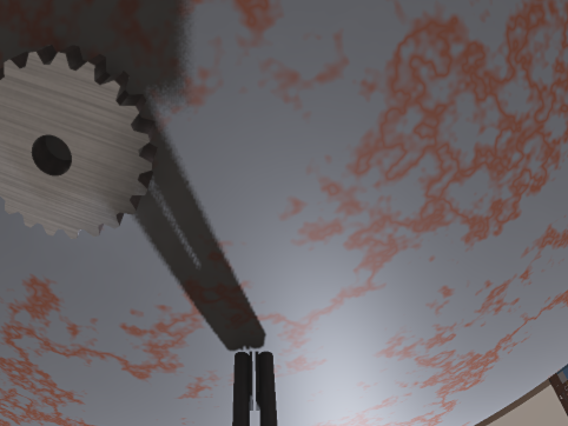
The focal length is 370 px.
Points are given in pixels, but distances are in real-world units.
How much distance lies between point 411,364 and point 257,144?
0.117 meters

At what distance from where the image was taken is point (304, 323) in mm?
113

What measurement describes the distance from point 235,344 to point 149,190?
0.203 ft

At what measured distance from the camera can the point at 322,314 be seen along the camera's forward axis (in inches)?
4.38

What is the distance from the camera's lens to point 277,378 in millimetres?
131

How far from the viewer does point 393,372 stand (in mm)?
142

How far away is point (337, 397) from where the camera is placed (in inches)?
5.84

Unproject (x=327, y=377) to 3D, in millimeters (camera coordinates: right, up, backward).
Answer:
(18, -64, -136)

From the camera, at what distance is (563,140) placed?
8.6 cm

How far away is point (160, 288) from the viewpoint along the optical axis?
97 millimetres

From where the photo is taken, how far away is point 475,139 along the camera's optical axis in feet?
0.270

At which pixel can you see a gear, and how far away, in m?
(76, 120), 0.060 m

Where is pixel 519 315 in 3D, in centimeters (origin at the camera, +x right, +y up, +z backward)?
(10.2, -4.4, -13.5)

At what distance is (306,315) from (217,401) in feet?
0.211
